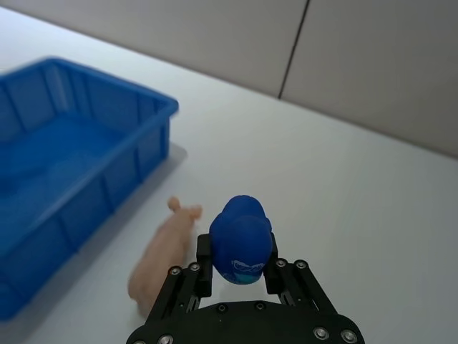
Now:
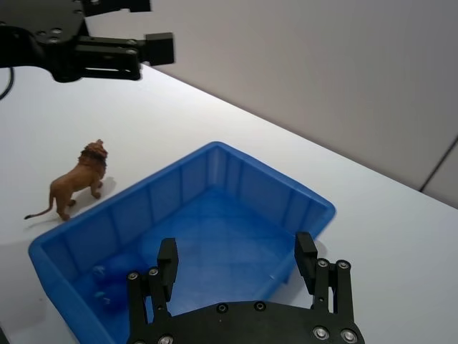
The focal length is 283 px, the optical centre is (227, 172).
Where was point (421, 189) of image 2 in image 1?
[279, 95]
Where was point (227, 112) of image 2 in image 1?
[86, 45]
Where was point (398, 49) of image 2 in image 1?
out of view
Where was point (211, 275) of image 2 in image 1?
[60, 190]
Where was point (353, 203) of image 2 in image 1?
[215, 112]
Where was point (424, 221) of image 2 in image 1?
[277, 119]
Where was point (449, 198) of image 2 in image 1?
[299, 100]
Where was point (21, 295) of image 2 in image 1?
out of view
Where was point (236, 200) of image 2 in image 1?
[92, 121]
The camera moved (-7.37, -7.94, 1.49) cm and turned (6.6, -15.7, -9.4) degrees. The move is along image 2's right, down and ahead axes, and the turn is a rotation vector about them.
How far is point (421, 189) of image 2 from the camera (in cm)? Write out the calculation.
Match in image 1: (279, 95)
Lens distortion: small
With the camera's turn undone = (279, 95) rotated by (-6.6, 15.7, 9.4) degrees = (374, 140)
Disparity in y = 140 - 189 = -49 px
Pixels from centre = 140 - 172 = -32 px
Depth = (focal length * move down - pixels from centre * move ahead) / disparity = (283 * (-7.94) - (-32) * 1.49) / (-49) = (-2247.02 - (-47.68)) / (-49) = -2199.34 / (-49) = 44.9 cm
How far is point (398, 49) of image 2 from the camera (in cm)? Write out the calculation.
Match in image 1: out of view, so can't triangulate
Depth by eye ≈ 39.1 cm
